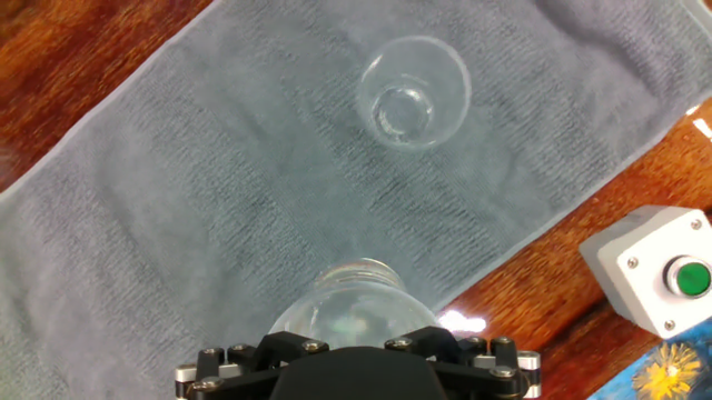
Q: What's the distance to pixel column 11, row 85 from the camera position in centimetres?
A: 43.6 cm
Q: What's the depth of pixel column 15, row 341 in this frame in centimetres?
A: 44.2 cm
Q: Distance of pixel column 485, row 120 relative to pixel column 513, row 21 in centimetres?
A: 8.5 cm
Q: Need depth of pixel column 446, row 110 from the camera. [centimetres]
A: 42.4 cm
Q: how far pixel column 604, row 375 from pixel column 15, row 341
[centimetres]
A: 51.7 cm
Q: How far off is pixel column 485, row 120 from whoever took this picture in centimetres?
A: 42.5 cm
